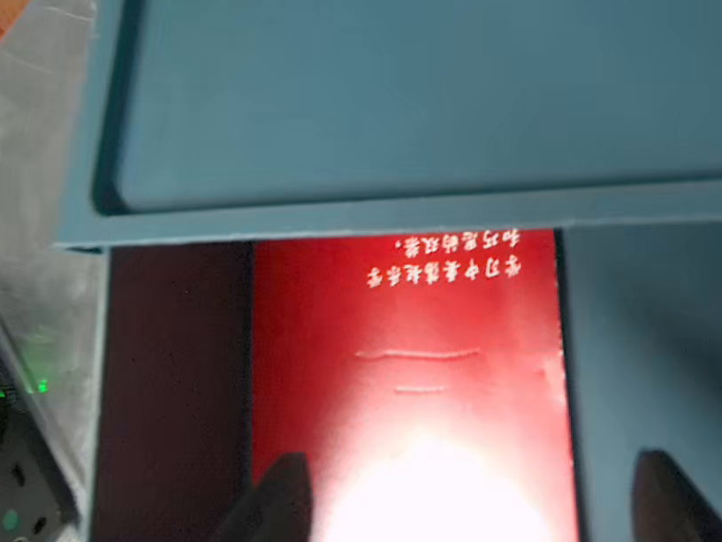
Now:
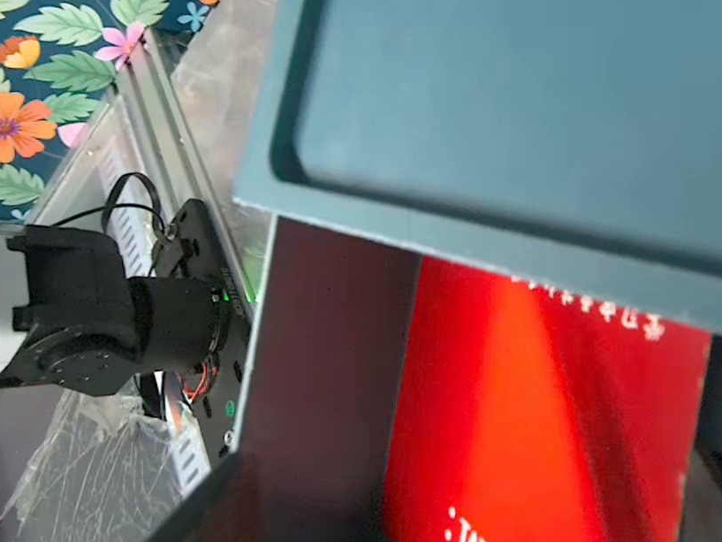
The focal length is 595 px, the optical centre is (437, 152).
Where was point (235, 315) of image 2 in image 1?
[13, 412]
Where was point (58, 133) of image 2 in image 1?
out of view
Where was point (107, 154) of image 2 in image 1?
out of view
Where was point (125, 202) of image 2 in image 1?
out of view
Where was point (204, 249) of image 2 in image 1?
out of view
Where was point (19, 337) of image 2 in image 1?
out of view
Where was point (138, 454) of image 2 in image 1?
out of view
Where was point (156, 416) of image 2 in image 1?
out of view
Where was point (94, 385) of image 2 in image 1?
out of view
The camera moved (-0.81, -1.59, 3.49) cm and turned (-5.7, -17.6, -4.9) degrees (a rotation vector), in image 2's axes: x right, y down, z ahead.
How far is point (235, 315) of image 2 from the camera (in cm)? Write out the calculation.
Same point in image 1: (13, 412)
Lens distortion: small, but non-square pixels can throw off triangulation
Depth by eye ≈ 45.9 cm
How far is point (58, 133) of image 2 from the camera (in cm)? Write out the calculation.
Same point in image 1: out of view, so can't triangulate
Depth by eye ≈ 68.3 cm
